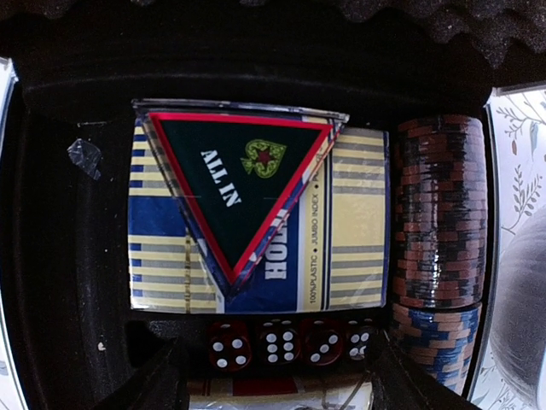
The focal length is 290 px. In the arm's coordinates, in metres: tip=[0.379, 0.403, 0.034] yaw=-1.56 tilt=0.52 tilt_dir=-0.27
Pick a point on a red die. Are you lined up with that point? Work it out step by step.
Red die: at (230, 354)
Where the gripper would land: (277, 350)
Gap right in the image: about -0.016 m
Gap up in the image: about -0.001 m
Image right, in the arm's axes = (cos(yaw), sin(yaw)) = (cos(-1.56), sin(-1.56)) = (0.011, -1.000)
Image up, in the arm's axes = (-sin(yaw), cos(yaw)) = (1.000, 0.011)
Move = gap right * image right + gap up * image up = -0.016 * (0.011, -1.000) + (-0.001) * (1.000, 0.011) = (-0.001, 0.016) m
Target = tip + move = (0.379, 0.403) + (-0.001, 0.016) = (0.378, 0.419) m
Length of the move = sqrt((-0.001)^2 + 0.016^2) = 0.016 m
Lined up (within 0.02 m)? 0.016 < 0.02, so yes
